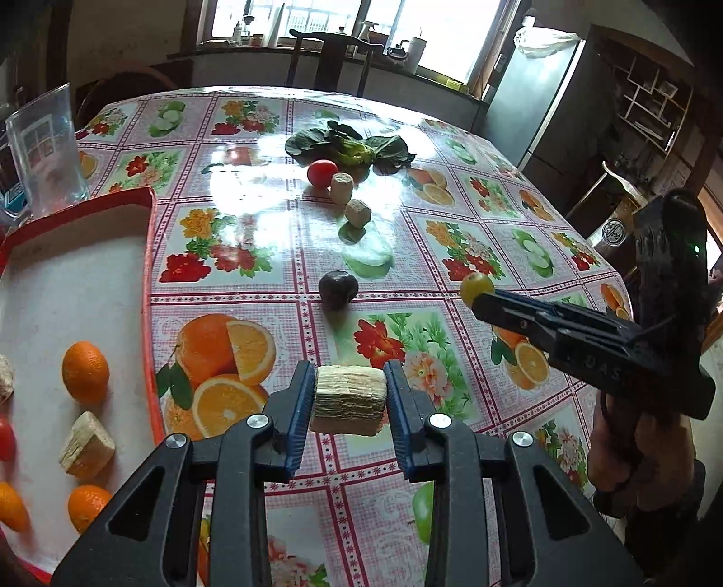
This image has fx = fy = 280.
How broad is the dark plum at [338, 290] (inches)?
Roughly 1.1 in.
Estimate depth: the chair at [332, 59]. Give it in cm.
I'd estimate 99.5 cm.
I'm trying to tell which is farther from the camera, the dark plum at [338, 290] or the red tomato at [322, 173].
I think the red tomato.
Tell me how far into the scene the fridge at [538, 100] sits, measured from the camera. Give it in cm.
I'd say 93.3 cm.
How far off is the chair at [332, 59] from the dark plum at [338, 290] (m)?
Roughly 1.412 m in a straight line.
